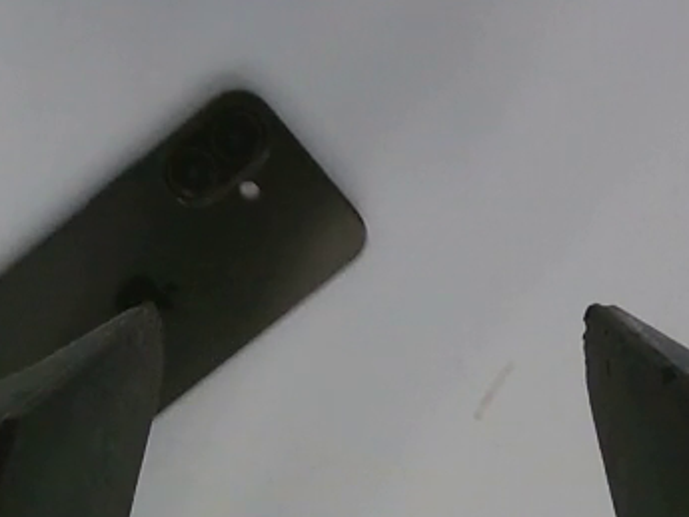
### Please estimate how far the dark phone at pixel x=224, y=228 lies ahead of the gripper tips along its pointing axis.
81 millimeters

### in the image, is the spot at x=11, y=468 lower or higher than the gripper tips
lower

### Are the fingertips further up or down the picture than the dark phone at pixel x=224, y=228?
down

